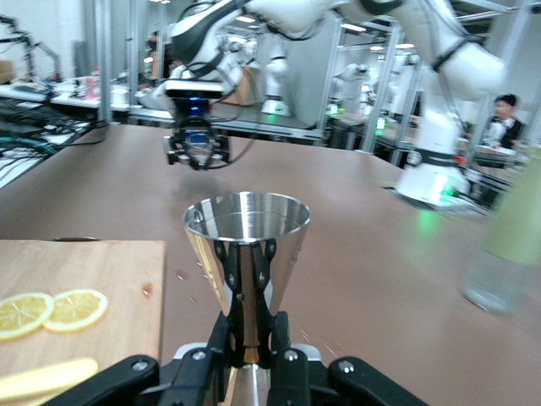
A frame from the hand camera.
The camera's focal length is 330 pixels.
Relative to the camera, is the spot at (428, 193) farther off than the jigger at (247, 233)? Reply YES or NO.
YES
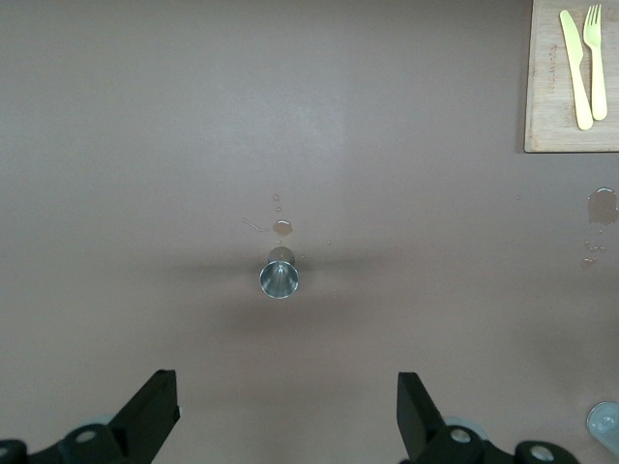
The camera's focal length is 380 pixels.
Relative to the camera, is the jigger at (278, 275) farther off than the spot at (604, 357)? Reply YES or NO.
NO
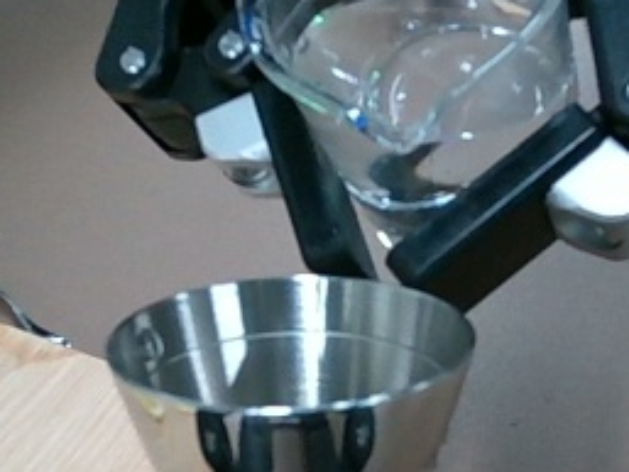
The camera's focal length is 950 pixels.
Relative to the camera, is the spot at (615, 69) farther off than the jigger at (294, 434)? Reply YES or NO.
YES
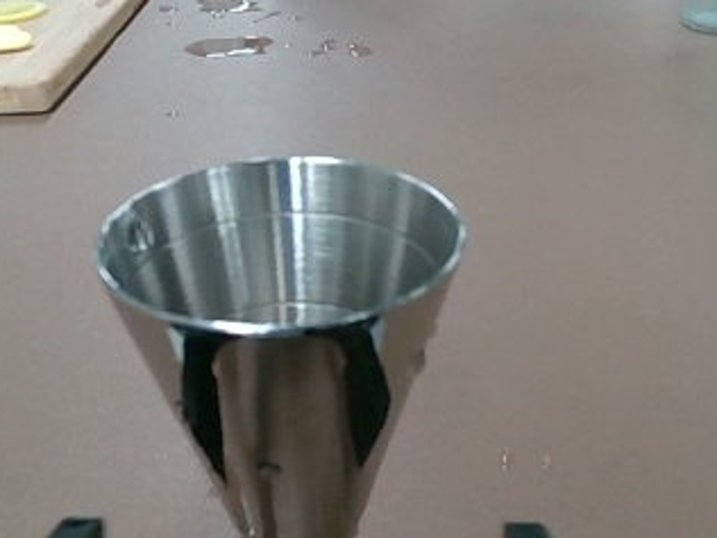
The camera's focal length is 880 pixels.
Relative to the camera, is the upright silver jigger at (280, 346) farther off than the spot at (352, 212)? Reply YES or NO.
NO
